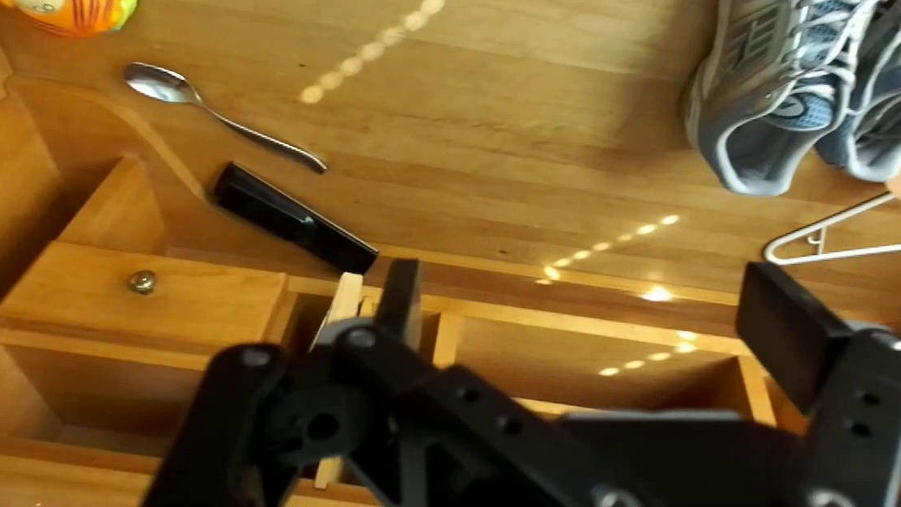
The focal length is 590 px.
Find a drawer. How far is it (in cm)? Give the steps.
Pixel: (211, 307)
Endpoints: (19, 282), (276, 317)
Span in the image = √((276 - 19)² + (317 - 282)²) = 259 px
Real span ≈ 20.9 cm
Depth = focal length × real span / span in the image = 590 × 20.9 / 259 = 47.6 cm
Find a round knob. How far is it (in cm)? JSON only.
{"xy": [142, 281], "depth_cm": 48.6}
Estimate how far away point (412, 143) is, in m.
0.61
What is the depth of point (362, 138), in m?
0.61
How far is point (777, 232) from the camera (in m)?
0.65
